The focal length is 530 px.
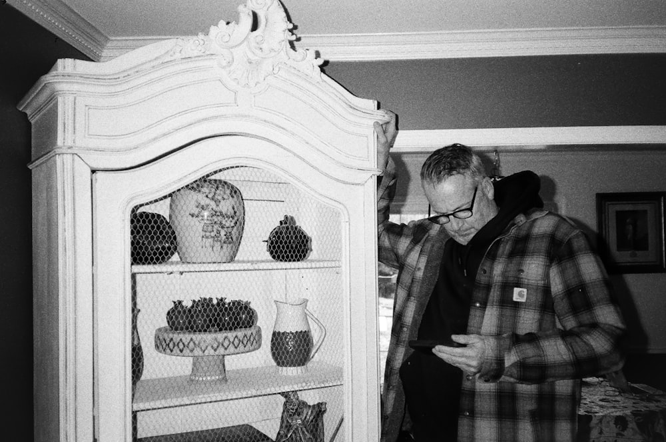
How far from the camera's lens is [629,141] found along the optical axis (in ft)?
6.82

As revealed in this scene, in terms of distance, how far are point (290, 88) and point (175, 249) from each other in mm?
537

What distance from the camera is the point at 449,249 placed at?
1642 millimetres

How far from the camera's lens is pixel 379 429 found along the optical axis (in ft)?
5.06

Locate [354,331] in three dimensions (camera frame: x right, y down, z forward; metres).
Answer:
(0.06, 0.32, 1.53)

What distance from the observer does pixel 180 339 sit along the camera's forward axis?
4.70ft

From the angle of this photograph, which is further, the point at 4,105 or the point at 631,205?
the point at 631,205

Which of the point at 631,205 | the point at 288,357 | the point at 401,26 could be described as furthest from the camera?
the point at 631,205

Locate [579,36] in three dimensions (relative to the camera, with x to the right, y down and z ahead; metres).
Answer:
(0.94, -0.70, 2.01)

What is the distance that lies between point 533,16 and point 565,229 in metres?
0.84

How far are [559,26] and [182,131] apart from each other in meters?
1.45

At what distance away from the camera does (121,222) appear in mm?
1314

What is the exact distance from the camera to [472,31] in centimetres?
198

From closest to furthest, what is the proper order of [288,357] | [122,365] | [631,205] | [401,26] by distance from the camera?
[122,365]
[288,357]
[401,26]
[631,205]

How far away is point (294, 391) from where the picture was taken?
1.58 m

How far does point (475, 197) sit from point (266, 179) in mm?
603

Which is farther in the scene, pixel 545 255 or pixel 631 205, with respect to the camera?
pixel 631 205

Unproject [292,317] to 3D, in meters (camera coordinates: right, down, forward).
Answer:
(-0.12, 0.29, 1.58)

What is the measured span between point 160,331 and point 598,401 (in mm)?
2494

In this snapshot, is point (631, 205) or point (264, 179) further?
point (631, 205)

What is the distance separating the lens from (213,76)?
54.6 inches

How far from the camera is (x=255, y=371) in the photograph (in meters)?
1.56

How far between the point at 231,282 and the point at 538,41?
4.81ft
